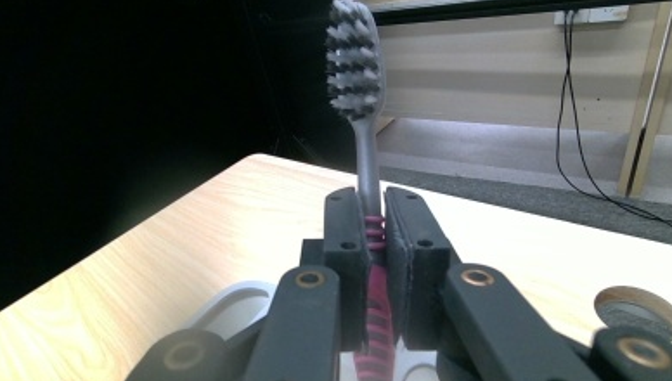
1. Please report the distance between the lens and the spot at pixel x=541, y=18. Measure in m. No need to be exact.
1.16
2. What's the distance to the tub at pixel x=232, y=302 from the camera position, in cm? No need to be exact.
22
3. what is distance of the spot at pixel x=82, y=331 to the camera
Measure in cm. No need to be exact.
38
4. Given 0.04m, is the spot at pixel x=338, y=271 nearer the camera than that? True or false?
False.
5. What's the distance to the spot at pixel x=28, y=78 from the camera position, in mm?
1019
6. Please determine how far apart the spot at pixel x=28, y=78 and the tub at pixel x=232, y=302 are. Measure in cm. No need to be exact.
117
